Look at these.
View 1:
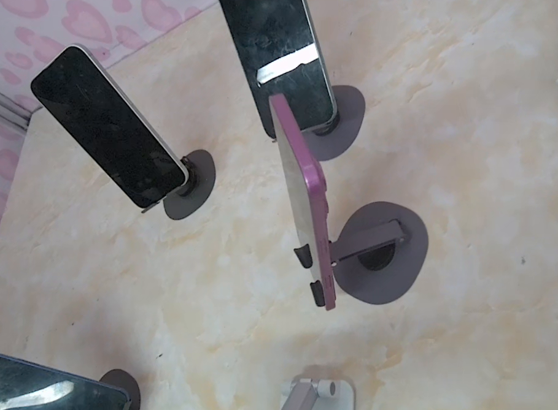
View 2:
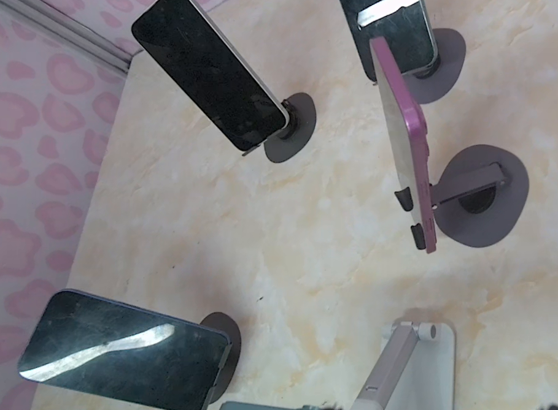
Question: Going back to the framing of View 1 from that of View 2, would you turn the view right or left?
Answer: Right.

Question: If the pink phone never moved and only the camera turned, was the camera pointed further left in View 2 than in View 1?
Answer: Yes.

